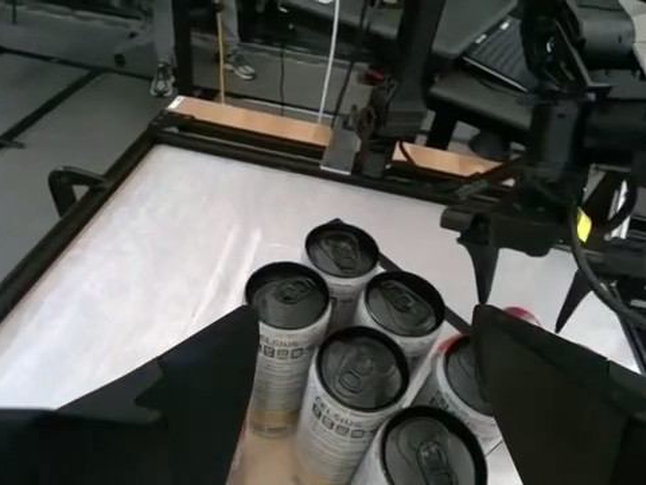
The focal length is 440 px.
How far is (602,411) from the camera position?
0.062 m

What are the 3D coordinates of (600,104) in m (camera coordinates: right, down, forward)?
(0.214, -0.106, 0.333)

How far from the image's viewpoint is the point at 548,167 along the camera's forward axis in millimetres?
359

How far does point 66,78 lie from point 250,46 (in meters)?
1.231

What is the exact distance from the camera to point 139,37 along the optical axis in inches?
114.37

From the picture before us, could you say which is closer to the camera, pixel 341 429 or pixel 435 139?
pixel 341 429

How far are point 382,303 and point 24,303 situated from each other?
1.338ft

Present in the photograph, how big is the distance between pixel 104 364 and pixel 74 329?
0.057 meters

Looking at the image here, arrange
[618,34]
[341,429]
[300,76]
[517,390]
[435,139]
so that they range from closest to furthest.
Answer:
[517,390]
[341,429]
[618,34]
[435,139]
[300,76]

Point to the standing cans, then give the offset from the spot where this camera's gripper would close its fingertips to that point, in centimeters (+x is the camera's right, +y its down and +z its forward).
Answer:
(351, 342), offset (0.7, 3.8, 14.2)

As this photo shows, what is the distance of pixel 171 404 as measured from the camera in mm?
60

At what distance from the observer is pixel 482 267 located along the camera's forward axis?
0.425 meters

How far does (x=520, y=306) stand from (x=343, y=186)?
12.46 inches

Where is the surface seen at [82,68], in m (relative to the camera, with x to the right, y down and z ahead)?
(-1.429, -1.038, 2.579)

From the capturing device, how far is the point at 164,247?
55.5 centimetres

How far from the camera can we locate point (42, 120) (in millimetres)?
2131

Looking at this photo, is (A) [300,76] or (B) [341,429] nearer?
(B) [341,429]

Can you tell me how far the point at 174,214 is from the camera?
602 millimetres
